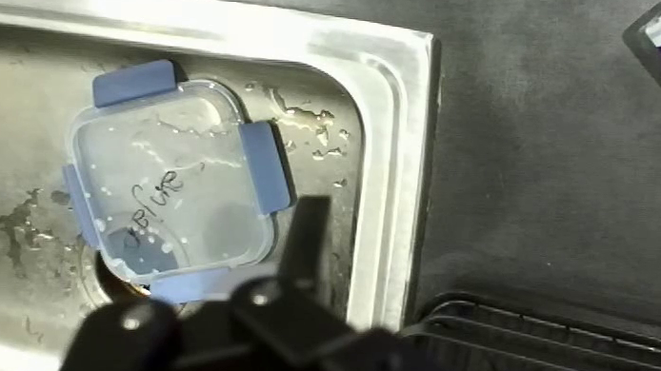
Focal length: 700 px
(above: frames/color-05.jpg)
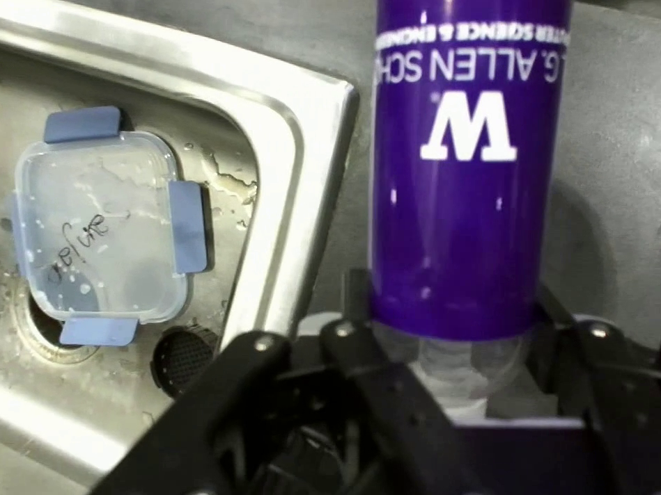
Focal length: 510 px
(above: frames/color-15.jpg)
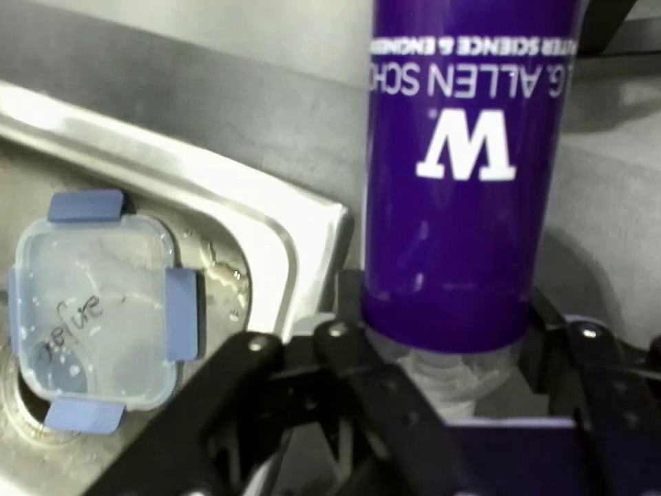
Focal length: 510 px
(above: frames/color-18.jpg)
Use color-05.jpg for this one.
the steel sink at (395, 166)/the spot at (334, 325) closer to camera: the spot at (334, 325)
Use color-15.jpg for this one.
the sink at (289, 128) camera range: 28.1 centimetres
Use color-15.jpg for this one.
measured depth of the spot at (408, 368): 10.1 centimetres
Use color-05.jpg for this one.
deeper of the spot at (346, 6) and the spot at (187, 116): the spot at (187, 116)
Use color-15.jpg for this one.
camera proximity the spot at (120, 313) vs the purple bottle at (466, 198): the purple bottle at (466, 198)
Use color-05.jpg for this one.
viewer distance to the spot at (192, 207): 63.3 centimetres
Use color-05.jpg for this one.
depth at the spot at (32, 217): 69.9 centimetres
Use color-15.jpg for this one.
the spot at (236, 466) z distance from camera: 9.5 centimetres
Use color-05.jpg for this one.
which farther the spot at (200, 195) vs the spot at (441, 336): the spot at (200, 195)
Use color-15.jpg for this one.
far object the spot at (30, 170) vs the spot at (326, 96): the spot at (30, 170)
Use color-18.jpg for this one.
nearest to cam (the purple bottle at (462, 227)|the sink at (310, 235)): the purple bottle
